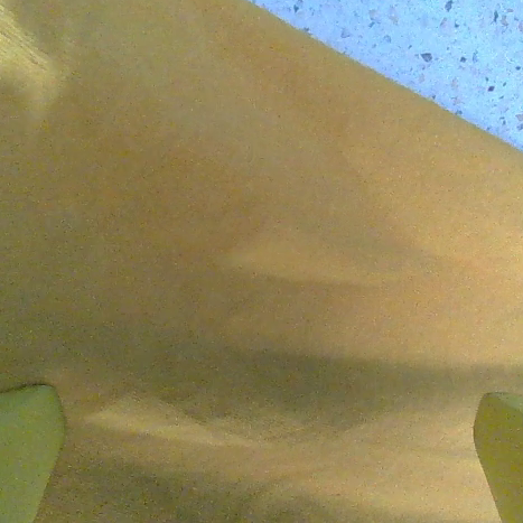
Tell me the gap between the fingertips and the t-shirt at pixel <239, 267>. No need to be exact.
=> 35 mm
